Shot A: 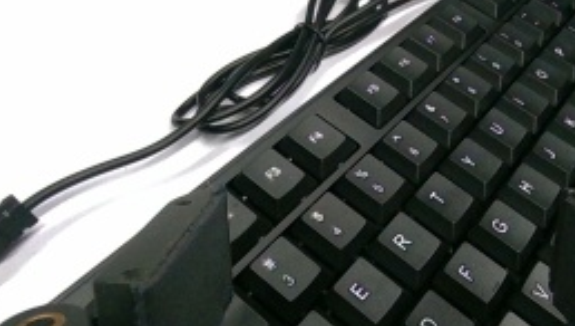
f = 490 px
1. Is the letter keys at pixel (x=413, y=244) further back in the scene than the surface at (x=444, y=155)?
No
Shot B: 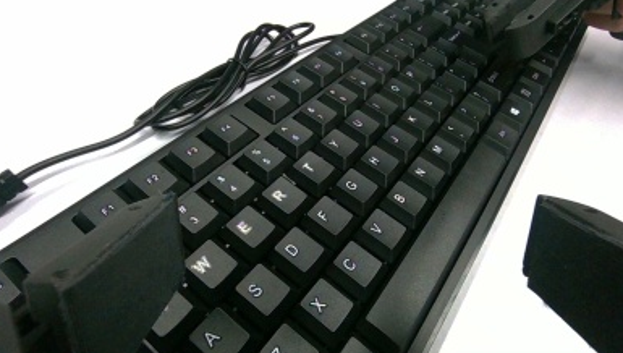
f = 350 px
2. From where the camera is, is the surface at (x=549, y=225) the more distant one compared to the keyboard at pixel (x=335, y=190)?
No
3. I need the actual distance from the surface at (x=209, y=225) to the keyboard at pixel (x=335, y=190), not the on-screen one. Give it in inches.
2.0 inches
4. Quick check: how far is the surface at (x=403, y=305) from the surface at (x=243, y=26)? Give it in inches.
8.4 inches
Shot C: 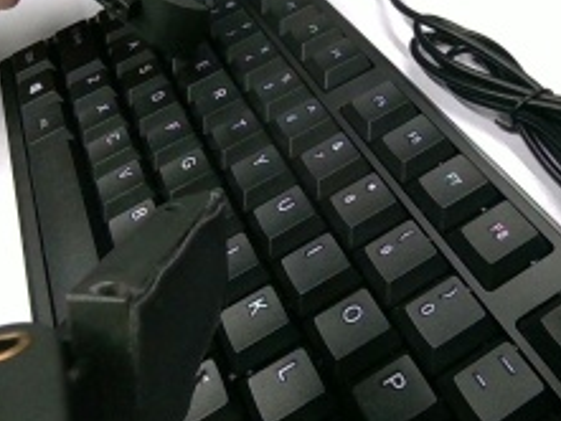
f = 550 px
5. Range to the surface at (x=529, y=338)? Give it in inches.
4.4 inches
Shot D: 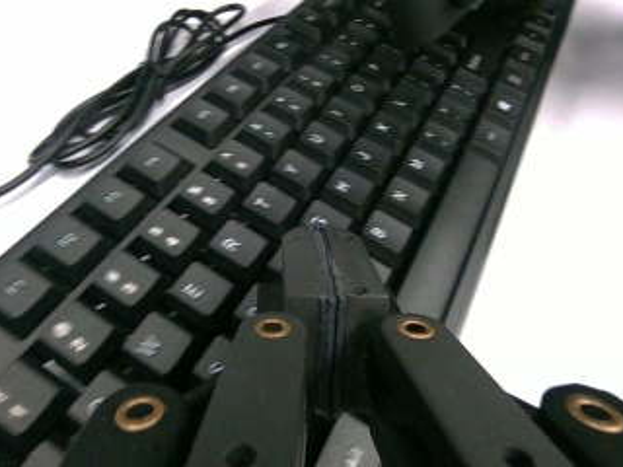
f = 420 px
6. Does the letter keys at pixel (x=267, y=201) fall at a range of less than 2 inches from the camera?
No
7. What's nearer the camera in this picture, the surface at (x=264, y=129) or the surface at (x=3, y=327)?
The surface at (x=3, y=327)
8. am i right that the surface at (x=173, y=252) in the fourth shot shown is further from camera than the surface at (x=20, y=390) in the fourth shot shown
Yes
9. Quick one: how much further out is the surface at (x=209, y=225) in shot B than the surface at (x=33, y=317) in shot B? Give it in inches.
2.9 inches
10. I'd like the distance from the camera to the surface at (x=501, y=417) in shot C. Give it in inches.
4.1 inches
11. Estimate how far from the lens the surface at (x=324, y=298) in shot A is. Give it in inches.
4.8 inches
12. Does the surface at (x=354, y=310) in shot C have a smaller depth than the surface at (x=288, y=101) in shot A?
Yes
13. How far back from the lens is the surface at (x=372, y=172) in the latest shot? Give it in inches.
6.3 inches
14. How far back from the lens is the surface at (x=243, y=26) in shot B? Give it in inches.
9.9 inches
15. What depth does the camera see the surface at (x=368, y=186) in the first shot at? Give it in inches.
5.4 inches
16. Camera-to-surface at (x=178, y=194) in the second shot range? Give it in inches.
5.4 inches
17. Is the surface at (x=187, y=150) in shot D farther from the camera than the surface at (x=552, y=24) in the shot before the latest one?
No
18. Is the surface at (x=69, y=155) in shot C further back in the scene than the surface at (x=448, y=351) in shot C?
Yes
